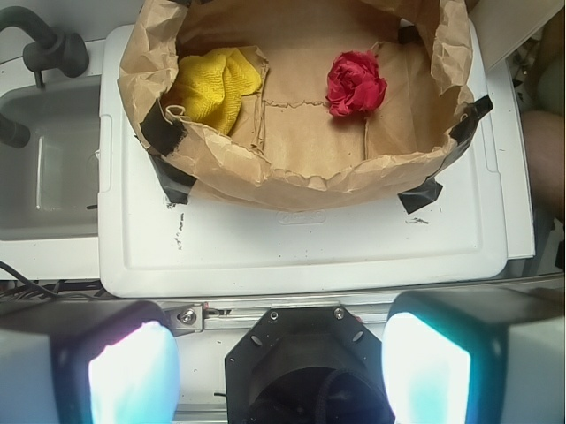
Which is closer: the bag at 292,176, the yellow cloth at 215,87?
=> the bag
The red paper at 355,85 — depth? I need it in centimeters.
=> about 25.7 centimeters
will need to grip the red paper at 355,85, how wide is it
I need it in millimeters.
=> about 49 millimeters
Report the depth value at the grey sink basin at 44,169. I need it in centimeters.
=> about 32.5 centimeters
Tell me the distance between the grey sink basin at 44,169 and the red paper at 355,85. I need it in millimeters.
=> about 353 millimeters
